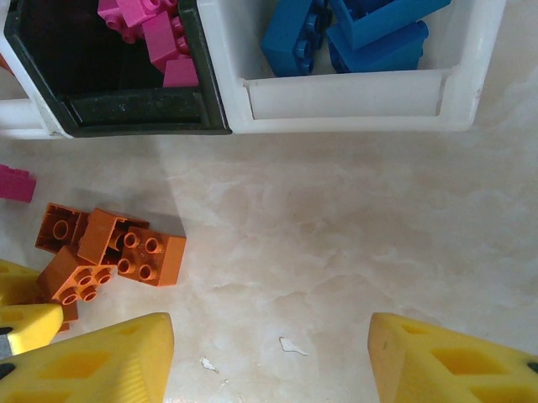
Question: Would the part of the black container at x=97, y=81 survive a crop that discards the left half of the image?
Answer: No.

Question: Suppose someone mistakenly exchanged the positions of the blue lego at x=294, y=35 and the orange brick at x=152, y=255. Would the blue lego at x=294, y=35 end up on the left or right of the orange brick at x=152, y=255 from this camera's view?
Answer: Left.

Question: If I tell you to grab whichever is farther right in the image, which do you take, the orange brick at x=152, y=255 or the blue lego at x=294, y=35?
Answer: The blue lego.

